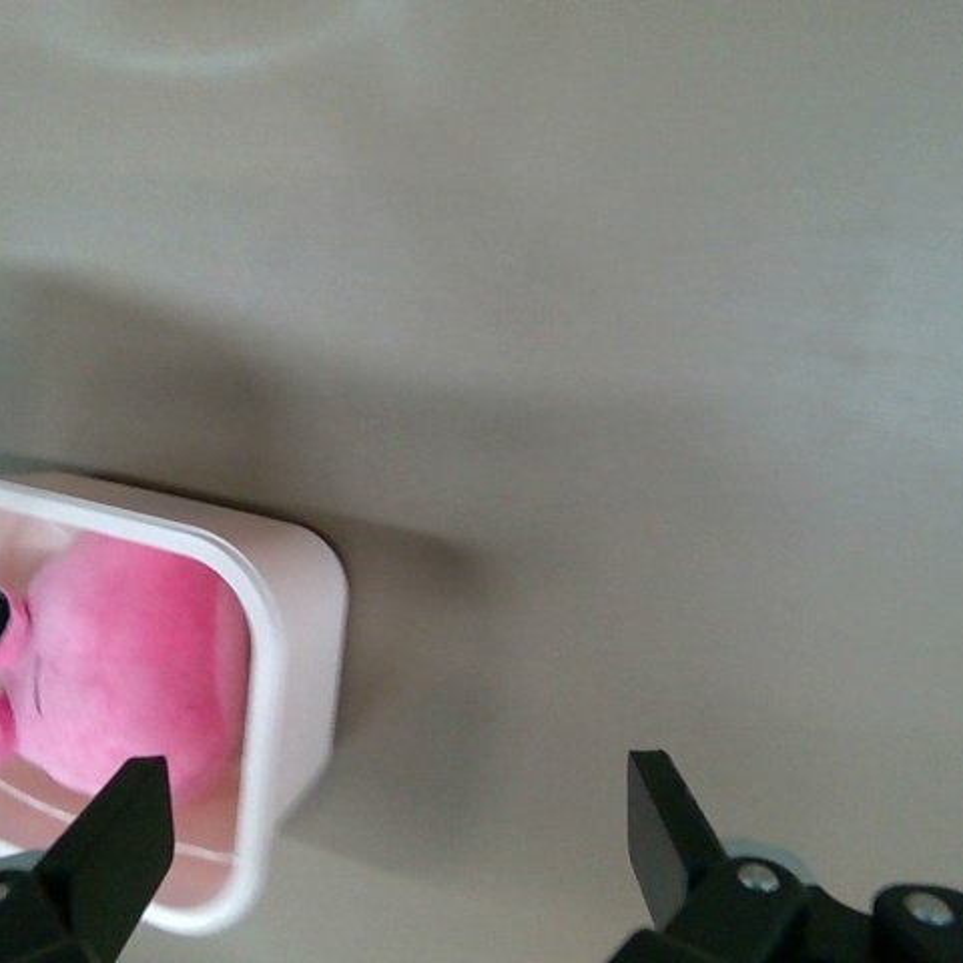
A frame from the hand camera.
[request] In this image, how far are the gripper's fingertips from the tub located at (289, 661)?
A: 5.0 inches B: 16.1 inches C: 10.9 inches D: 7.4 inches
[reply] C
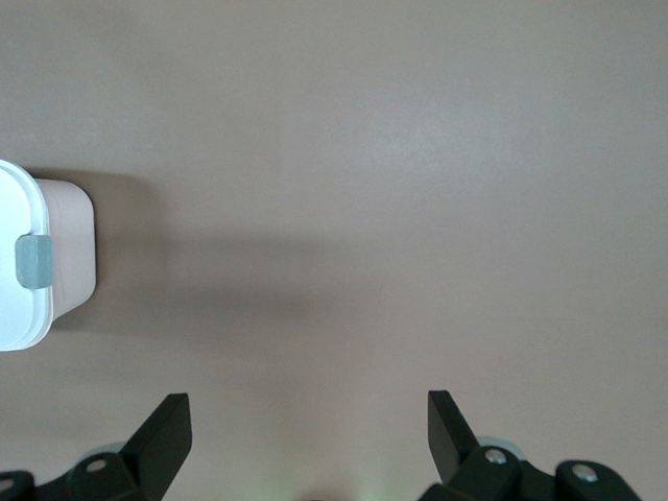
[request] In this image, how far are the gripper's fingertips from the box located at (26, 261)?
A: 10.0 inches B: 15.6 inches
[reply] B
